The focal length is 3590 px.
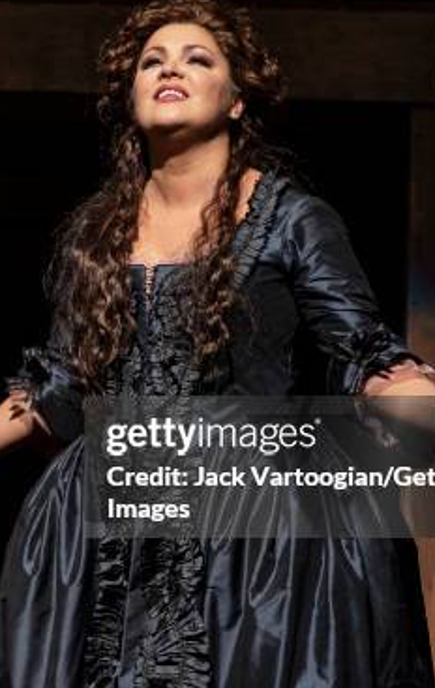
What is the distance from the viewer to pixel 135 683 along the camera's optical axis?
5745 millimetres

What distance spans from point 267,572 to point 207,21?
3.97 feet

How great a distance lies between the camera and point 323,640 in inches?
227

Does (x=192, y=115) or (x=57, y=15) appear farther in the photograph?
(x=57, y=15)

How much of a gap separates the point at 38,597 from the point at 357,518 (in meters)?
0.55

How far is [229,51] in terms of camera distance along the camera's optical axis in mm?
6566

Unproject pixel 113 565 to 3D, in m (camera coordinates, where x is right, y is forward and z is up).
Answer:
(-0.17, 5.93, -0.37)

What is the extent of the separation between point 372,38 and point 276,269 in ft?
5.38

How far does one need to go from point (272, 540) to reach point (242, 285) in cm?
47

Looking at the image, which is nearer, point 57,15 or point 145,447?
point 145,447

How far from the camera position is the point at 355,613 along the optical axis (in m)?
5.80

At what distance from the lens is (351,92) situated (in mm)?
7732

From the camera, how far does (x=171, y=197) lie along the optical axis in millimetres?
6418

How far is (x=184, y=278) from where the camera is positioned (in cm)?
615

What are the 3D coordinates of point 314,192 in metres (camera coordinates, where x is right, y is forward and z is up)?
(0.18, 6.58, 0.28)

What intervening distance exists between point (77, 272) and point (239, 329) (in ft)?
1.16

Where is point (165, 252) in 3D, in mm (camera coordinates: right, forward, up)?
(-91, 6306, 162)

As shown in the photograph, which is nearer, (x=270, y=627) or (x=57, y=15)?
(x=270, y=627)

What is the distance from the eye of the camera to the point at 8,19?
7.80m

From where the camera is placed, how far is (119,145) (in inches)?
264

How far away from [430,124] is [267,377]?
1.71 metres
